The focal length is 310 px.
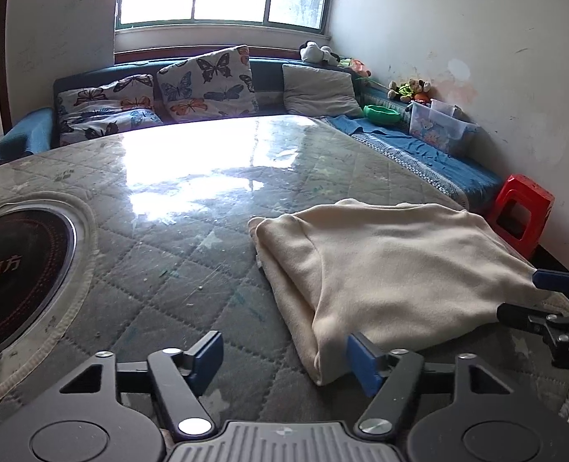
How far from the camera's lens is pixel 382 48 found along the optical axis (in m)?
2.26

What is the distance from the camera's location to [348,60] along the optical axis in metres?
2.40

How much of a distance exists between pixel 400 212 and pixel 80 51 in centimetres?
212.2

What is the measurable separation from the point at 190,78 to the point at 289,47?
1.42 meters

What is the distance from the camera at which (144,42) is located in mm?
2025

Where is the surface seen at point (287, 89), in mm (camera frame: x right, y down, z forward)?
(23, -1034, 2086)

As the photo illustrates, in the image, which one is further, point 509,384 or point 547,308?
point 547,308

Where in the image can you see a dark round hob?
(1,278)

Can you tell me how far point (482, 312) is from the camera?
0.664 feet

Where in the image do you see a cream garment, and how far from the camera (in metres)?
[392,270], 0.231 metres

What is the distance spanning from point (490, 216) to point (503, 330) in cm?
156.5

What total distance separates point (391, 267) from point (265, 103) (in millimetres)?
2091

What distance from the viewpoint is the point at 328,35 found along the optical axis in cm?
277.0

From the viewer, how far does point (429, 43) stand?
6.052 ft

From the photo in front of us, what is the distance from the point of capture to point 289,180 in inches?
15.33

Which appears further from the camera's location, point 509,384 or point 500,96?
point 500,96

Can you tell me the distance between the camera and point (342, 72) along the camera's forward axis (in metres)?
2.17

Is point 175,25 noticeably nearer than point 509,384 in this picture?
No

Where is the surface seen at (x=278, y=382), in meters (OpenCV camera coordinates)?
(-0.004, 0.088, 0.166)
